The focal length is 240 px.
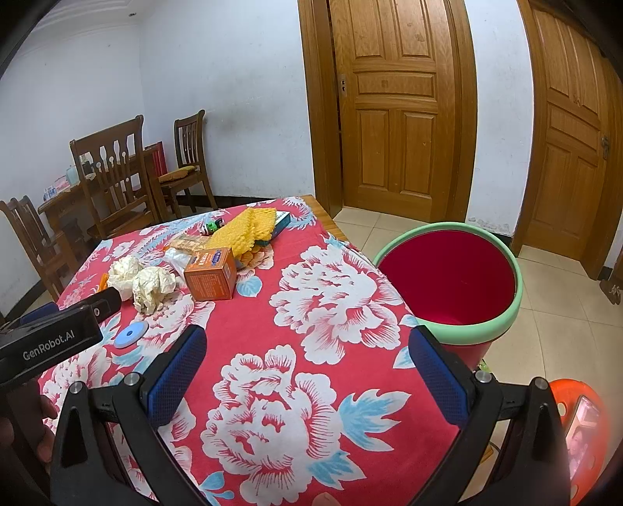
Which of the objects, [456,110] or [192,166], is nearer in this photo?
[456,110]

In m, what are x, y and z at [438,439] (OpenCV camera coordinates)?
(0.093, 0.130, 0.116)

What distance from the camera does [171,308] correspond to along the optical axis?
0.831 feet

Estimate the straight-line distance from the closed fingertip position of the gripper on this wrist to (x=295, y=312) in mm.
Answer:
113

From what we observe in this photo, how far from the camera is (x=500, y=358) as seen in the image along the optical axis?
644 mm

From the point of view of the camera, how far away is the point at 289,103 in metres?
1.30

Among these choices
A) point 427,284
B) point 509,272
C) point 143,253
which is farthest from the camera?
point 427,284

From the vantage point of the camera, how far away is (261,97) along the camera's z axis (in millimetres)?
1344

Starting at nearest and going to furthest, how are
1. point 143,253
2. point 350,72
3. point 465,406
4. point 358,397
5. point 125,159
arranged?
point 465,406 → point 358,397 → point 143,253 → point 125,159 → point 350,72

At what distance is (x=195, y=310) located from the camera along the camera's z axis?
0.25 meters

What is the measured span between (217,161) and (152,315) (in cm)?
187.2

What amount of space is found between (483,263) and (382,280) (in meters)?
0.24

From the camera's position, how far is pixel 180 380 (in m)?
0.08

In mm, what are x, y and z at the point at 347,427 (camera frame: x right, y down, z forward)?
(27, 120, 137)

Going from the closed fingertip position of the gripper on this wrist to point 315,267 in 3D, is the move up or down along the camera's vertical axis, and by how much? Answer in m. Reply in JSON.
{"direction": "up", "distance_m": 0.025}

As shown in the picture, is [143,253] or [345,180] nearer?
[143,253]

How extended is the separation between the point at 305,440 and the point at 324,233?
0.947 feet

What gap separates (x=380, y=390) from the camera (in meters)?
0.16

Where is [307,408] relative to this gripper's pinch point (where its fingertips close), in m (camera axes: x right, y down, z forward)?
(-0.002, 0.075, 0.025)

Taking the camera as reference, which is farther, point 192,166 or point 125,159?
point 192,166

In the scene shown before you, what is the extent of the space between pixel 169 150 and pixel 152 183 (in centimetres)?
105.1

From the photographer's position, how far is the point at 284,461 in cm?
11.9

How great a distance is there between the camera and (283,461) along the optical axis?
0.12m

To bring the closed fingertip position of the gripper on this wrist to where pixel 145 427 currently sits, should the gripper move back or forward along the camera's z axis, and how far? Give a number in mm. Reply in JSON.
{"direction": "back", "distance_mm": 87}

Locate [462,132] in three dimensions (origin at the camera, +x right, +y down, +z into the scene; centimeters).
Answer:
(81.0, -66.1, 94.3)

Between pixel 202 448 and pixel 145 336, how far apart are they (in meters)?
0.15
